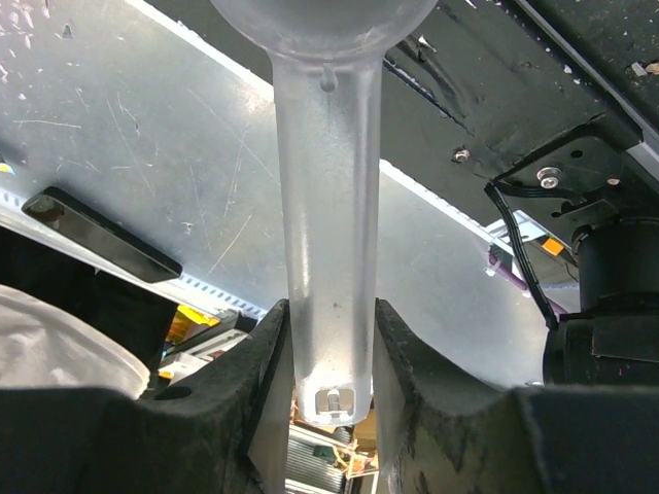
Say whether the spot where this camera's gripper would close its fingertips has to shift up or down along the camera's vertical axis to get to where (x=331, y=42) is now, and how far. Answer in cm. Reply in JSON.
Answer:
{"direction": "up", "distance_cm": 6.1}

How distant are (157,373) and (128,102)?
743mm

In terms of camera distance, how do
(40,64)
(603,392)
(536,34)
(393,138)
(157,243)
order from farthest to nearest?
(157,243) > (40,64) > (393,138) > (536,34) > (603,392)

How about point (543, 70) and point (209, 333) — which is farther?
point (209, 333)

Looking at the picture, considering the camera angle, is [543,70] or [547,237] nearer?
[543,70]

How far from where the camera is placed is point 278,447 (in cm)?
9.3

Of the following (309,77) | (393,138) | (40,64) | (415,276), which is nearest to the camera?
(309,77)

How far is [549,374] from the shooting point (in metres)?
0.25

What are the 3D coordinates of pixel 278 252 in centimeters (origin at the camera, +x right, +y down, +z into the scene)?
(-5.1, 0.6, 45.2)

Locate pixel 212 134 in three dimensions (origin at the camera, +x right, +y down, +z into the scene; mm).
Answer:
(-84, -81, 324)

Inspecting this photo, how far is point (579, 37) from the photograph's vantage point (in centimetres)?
22.4

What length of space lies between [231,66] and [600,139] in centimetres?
21.6

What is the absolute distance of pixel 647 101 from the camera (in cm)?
24.3

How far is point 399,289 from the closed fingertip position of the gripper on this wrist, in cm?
31.7

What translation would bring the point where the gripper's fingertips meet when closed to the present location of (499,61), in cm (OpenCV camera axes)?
(8.6, -11.5, 7.7)

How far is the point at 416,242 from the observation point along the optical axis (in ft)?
1.24

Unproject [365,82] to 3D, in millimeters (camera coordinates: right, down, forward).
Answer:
(8, -35, 96)

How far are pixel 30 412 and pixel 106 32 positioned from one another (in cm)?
29.7

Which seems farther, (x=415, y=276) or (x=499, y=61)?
(x=415, y=276)

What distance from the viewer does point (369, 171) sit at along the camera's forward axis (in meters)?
0.10

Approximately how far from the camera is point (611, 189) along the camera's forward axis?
0.27 meters

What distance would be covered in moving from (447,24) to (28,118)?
13.21 inches

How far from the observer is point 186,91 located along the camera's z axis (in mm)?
294

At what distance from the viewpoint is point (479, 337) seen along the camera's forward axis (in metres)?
0.51

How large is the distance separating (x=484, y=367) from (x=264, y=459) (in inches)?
22.39

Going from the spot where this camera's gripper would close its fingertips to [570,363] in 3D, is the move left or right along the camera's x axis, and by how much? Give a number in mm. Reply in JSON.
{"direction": "right", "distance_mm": 125}

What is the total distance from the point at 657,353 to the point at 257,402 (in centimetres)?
22.0
